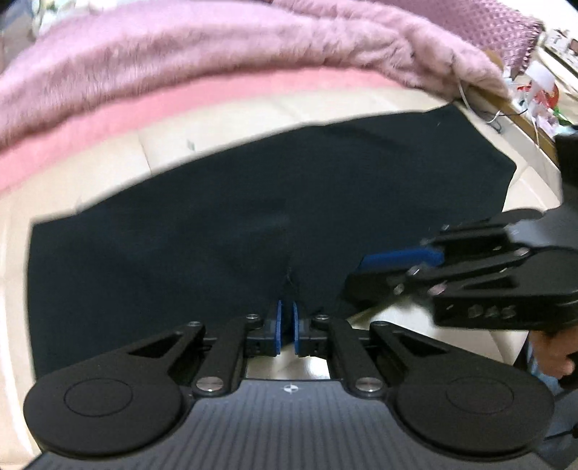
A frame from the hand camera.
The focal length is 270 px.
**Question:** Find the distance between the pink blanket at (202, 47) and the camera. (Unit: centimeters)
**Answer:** roughly 32.5 cm

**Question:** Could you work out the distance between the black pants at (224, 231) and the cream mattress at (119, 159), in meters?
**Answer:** roughly 0.152 m

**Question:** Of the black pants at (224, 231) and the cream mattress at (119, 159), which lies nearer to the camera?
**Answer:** the black pants

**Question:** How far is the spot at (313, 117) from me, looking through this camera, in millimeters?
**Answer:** roughly 304 mm

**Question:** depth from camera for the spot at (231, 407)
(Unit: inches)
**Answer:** roughly 2.1 in

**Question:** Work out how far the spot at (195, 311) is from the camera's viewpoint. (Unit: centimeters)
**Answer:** roughly 15.0 cm

